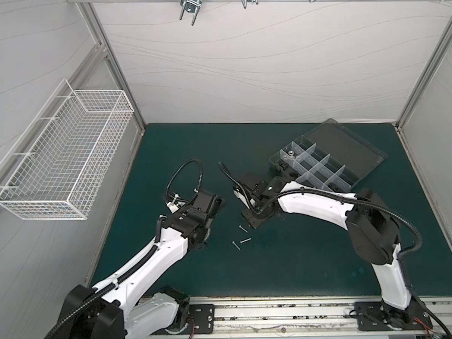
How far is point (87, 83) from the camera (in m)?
0.842
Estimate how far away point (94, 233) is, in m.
0.907
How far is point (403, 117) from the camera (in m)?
1.235
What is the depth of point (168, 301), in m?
0.625
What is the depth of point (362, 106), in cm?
122.8
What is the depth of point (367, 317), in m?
0.726
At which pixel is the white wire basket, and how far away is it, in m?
(59, 169), 0.697 m
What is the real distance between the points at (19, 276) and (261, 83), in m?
0.923
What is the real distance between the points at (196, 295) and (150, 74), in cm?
80.6
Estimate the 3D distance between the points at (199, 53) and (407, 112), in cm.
92.2
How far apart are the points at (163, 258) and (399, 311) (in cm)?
55.9
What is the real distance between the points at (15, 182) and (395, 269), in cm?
83.2
